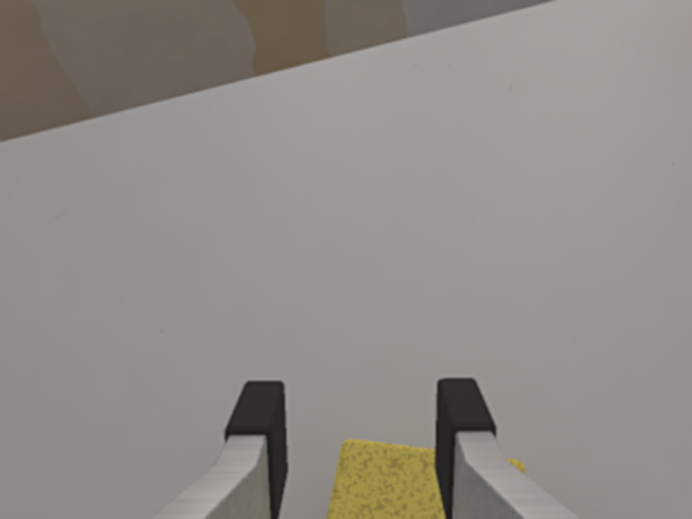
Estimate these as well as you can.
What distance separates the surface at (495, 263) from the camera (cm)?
Its depth is about 30.7 centimetres.
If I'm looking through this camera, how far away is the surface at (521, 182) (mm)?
344 millimetres or so.
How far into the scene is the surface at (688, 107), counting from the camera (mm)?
373 millimetres, roughly.
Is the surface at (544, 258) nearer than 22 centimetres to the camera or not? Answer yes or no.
no
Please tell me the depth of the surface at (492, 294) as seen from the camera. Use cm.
I'd say 29.4 centimetres.
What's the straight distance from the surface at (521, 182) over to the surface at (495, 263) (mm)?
That's roughly 66 millimetres.
